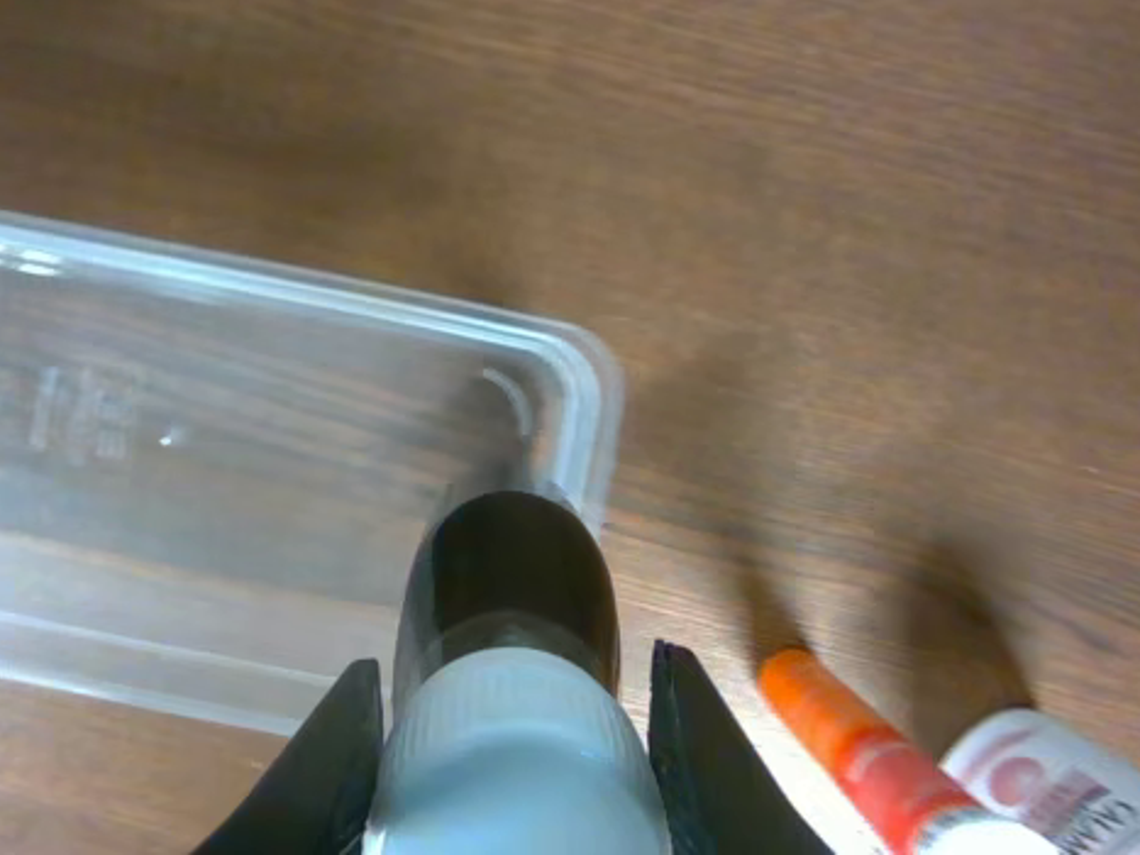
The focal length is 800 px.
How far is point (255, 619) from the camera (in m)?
0.332
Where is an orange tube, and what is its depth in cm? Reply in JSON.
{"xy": [909, 797], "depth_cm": 22.0}
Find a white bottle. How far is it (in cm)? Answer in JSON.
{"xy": [1024, 760], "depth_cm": 29.5}
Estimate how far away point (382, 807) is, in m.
0.074
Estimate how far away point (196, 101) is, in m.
0.324
